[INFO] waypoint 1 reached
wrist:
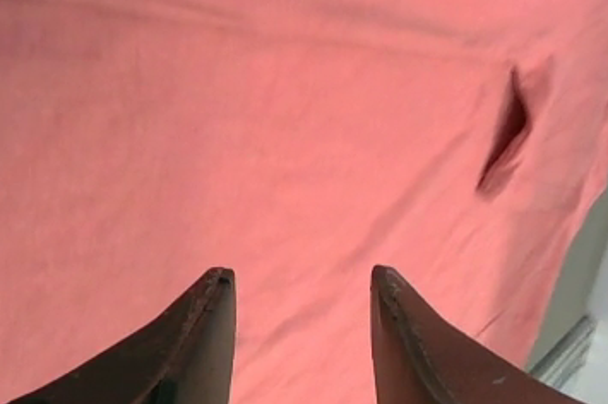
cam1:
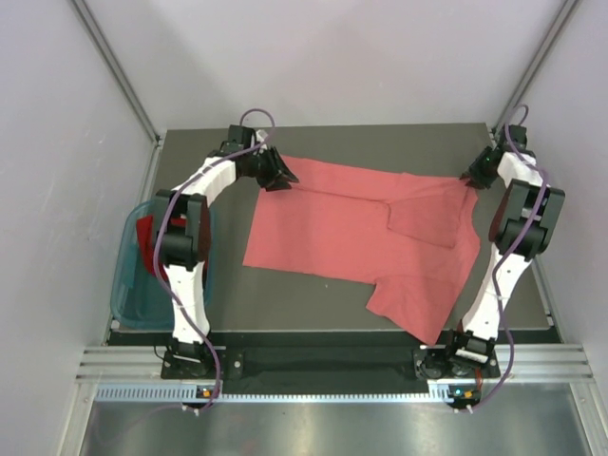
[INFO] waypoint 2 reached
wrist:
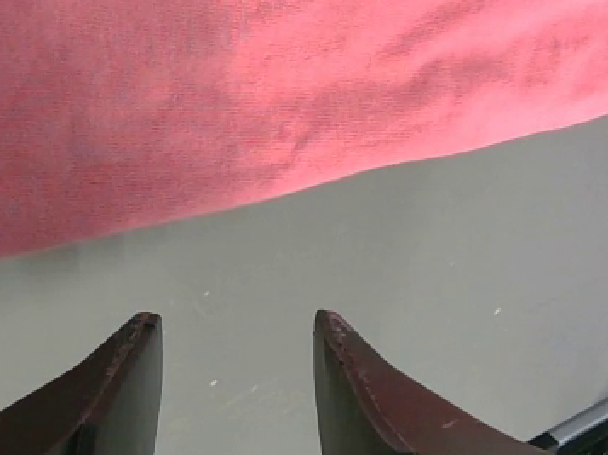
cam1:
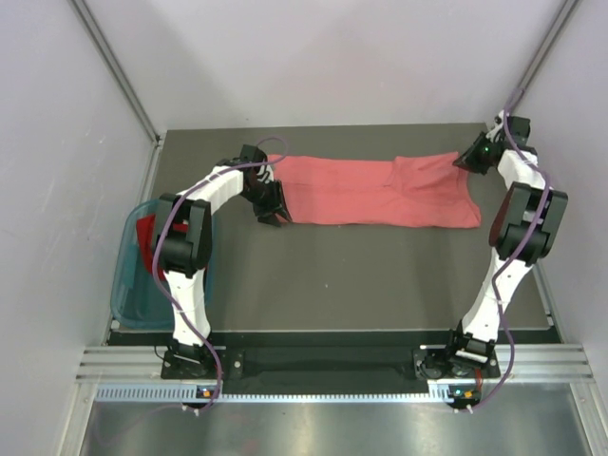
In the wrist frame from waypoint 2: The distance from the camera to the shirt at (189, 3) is 124 mm.
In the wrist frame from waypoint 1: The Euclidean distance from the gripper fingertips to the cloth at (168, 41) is 94 mm.
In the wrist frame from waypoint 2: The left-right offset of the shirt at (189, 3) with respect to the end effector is 9 mm to the left.
